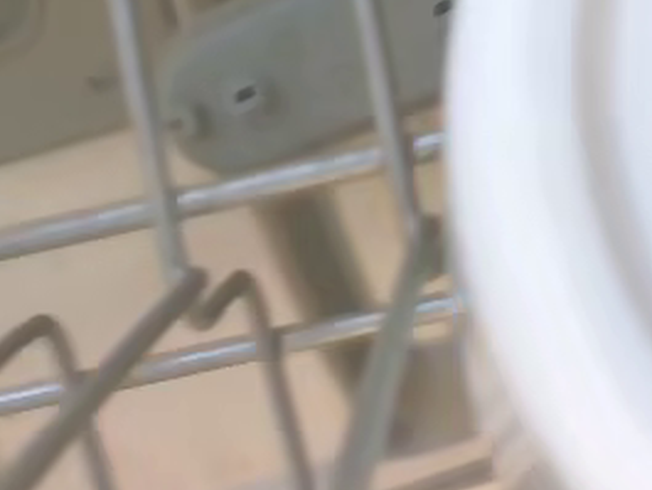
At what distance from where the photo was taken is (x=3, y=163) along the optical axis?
0.45 metres

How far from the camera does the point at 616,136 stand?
0.09m

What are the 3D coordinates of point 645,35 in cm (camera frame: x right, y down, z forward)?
(2.1, -1.3, 9.4)

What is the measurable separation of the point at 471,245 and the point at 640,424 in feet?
0.05

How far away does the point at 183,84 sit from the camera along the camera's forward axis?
246mm

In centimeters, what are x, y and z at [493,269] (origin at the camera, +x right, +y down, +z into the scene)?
(1.1, 0.2, 9.5)

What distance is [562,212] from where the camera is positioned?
0.305 feet

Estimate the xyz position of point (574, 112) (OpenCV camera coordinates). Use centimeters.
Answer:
(1.6, -0.9, 9.4)

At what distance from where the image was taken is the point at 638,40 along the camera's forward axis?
0.307 ft

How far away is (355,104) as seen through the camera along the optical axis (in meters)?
0.24

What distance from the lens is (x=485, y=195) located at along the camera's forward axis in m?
0.10

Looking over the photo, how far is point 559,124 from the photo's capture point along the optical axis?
94 mm

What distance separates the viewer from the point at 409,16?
235mm
